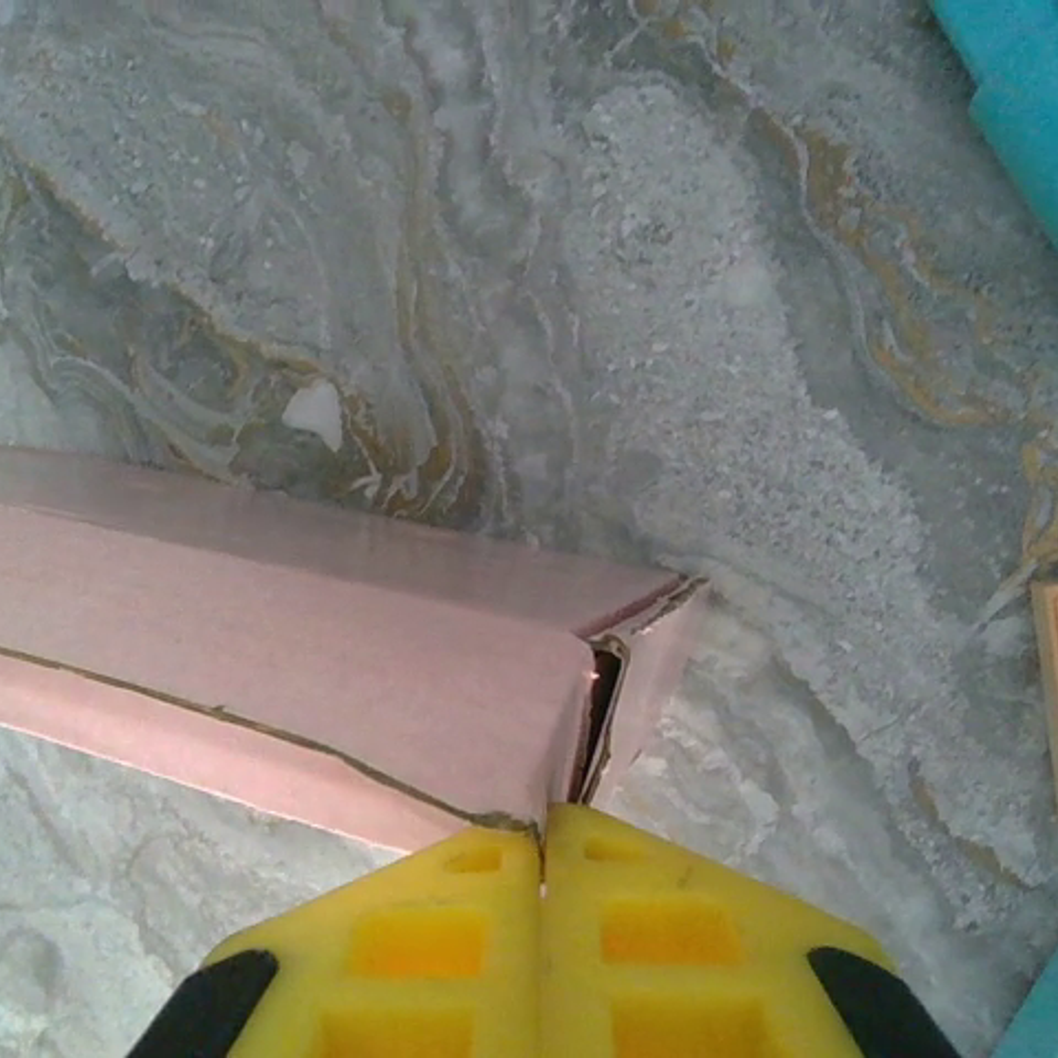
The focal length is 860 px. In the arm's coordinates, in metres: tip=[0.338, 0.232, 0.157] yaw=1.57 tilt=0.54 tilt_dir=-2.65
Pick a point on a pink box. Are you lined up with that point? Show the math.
Pink box: pixel (265, 640)
Going straight down, the gripper lands at: (678, 679)
Gap right in the image ≈ -0.040 m
Gap up in the image ≈ 0.022 m
Image right, in the arm's axes = (cos(yaw), sin(yaw)) = (cos(1.57), sin(1.57)) = (0.001, 1.000)
Image up, in the arm's axes = (-sin(yaw), cos(yaw)) = (-1.000, 0.001)
Move = gap right · image right + gap up · image up = -0.040 · (0.001, 1.000) + 0.022 · (-1.000, 0.001) = (-0.022, -0.040) m
Target = tip + move = (0.338, 0.232) + (-0.022, -0.040) = (0.316, 0.192) m
Distance to move = √((-0.022)² + (-0.040)²) = 0.046 m
Lined up (within 0.02 m)? 0.046 ≥ 0.02, so no
